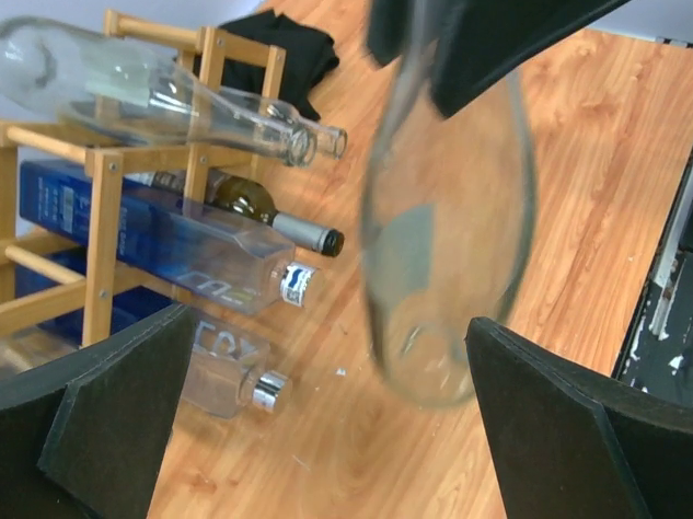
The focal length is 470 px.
<question>Of the two objects the wine bottle located at [88, 78] and the silver cap located at [272, 382], which is at the greater distance from the gripper's fingertips?</question>
<answer>The wine bottle</answer>
<question>Horizontally, relative to the silver cap located at [272, 382], is the wine rack located at [111, 160] left or right in the picture?</question>
<answer>Left</answer>
<question>In the camera image, is the wine rack located at [111, 160] up or down from the wine bottle located at [88, 78]?</question>
<answer>Down</answer>
